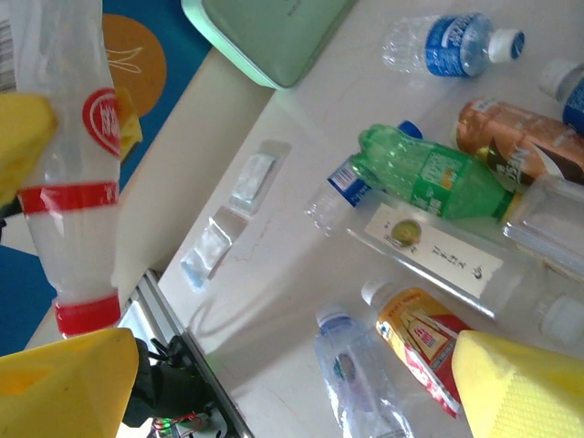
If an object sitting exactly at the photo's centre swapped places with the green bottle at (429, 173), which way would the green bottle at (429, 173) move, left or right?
left
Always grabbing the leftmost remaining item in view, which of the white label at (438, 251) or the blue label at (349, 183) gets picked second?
the white label
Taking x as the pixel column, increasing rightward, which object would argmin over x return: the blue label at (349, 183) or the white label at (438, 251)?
the blue label
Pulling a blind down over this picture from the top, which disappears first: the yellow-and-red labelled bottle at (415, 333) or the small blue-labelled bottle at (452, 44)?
the small blue-labelled bottle
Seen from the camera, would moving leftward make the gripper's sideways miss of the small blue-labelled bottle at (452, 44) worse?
yes
